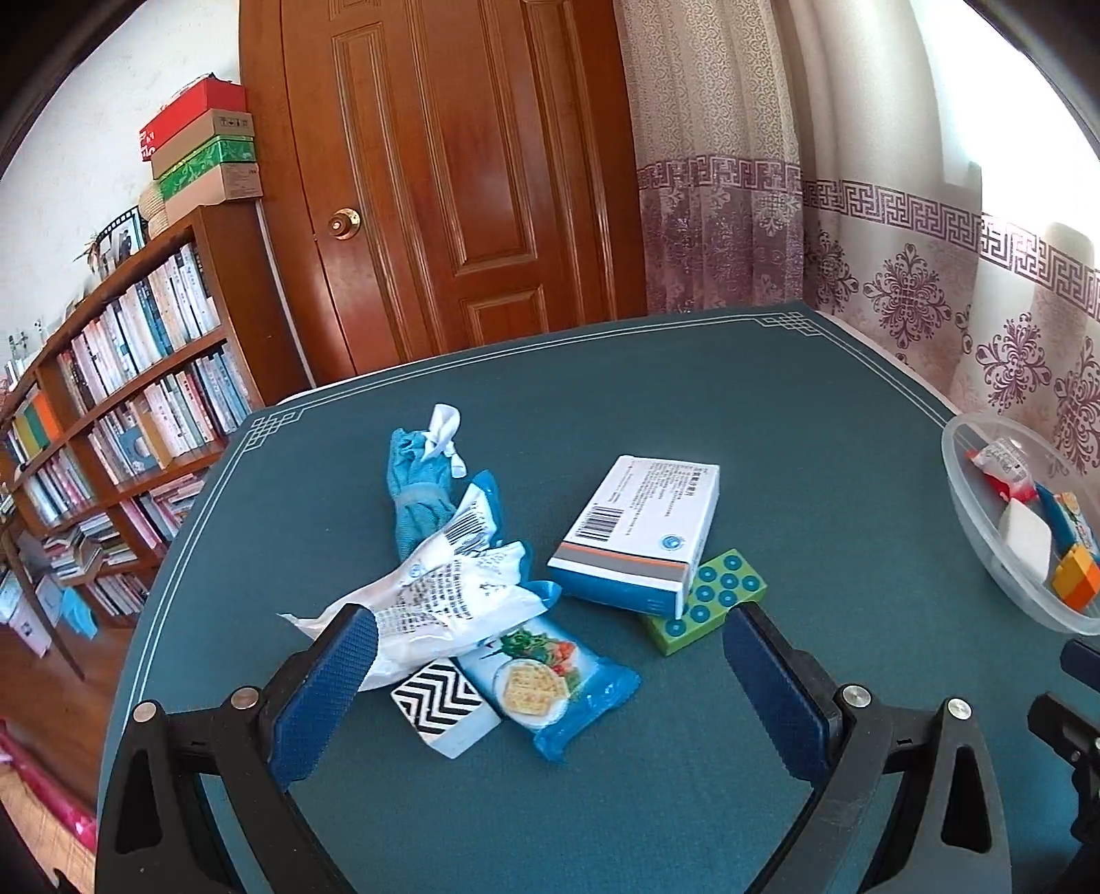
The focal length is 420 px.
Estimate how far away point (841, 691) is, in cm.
6.4
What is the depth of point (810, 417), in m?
0.302
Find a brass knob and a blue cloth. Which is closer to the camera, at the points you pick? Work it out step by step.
Brass knob: at (345, 221), depth ~ 70.1 cm
Blue cloth: at (418, 482), depth ~ 24.0 cm
Comparison: 24.0 < 70.1
Closer to the camera: blue cloth
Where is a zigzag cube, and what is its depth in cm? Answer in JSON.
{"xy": [437, 699], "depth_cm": 15.0}
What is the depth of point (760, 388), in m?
0.341
